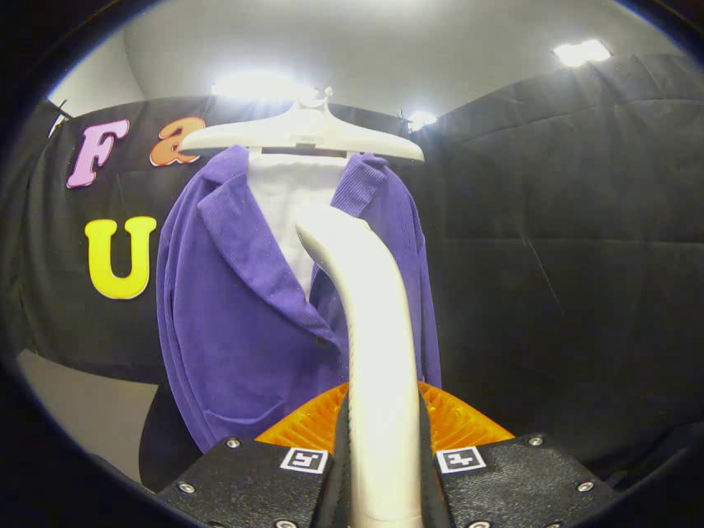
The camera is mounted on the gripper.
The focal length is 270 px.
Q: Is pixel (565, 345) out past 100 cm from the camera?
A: No
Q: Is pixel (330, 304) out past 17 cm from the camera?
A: Yes
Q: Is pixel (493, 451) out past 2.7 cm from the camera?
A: Yes
